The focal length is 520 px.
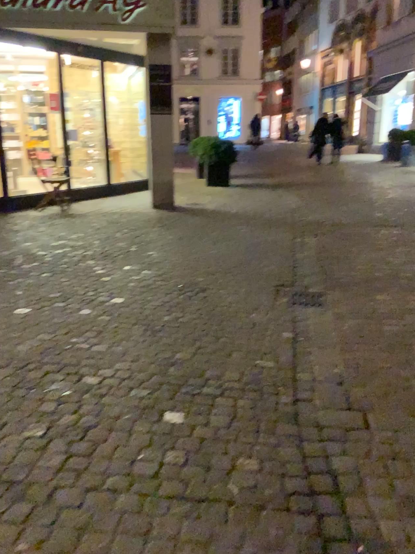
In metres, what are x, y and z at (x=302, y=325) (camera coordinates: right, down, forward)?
(0.65, 0.34, 3.59)

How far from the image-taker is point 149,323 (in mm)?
3548

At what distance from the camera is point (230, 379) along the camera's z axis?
2834 mm

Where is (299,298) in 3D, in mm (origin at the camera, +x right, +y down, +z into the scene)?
(725, 173, 4130)

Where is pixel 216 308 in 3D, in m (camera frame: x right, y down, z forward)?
(0.06, 0.24, 3.88)

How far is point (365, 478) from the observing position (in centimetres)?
206

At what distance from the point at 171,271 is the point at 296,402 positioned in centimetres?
234

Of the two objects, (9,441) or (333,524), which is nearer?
(333,524)

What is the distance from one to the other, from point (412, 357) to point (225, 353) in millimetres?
1098

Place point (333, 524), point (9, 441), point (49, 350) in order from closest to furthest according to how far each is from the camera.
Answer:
point (333, 524) → point (9, 441) → point (49, 350)

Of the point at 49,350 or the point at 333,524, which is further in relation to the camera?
the point at 49,350

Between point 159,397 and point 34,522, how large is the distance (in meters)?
0.94

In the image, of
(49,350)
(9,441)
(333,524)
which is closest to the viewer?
(333,524)

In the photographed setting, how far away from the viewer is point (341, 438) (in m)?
2.32

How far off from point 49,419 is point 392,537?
1.50 metres

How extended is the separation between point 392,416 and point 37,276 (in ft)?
10.1

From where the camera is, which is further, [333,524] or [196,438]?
[196,438]

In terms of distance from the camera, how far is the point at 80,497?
1.90 meters

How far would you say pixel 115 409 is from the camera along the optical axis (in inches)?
98.1

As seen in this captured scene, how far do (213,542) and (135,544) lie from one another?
10.1 inches

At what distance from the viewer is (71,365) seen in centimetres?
290

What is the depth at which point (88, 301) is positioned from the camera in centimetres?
391

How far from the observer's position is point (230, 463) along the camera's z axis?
2134mm
